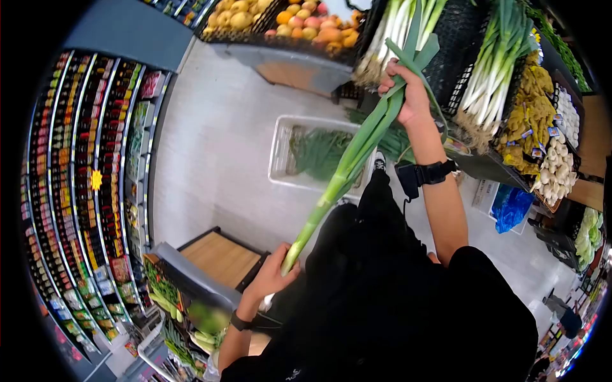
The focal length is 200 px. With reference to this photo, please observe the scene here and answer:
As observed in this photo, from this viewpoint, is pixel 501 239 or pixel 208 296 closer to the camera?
pixel 208 296

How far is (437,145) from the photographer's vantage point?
0.289 meters

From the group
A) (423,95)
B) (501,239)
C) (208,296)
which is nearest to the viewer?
(423,95)

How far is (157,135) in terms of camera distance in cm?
160.6

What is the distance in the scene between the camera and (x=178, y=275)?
89.1cm

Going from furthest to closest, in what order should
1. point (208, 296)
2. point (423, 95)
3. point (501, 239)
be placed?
point (501, 239) > point (208, 296) > point (423, 95)

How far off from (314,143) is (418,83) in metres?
1.255

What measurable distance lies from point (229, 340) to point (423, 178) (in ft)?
1.703

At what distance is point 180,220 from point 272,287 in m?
1.983

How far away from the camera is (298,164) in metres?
1.515

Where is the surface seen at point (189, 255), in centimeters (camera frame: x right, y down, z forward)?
(-95.3, 40.3, 115.8)

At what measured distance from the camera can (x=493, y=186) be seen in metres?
1.270

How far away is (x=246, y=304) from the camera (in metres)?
0.359

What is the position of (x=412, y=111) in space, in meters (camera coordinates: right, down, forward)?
(0.156, -0.149, 0.282)

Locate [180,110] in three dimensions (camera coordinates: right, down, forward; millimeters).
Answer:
(-1476, -942, 1524)

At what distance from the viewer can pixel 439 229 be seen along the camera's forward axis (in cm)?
31.6

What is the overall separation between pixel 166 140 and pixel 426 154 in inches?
94.67

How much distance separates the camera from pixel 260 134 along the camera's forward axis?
4.884 feet

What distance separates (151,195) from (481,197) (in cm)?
367.8

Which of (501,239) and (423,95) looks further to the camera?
(501,239)

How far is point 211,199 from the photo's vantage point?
5.448 feet

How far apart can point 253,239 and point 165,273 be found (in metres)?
0.797
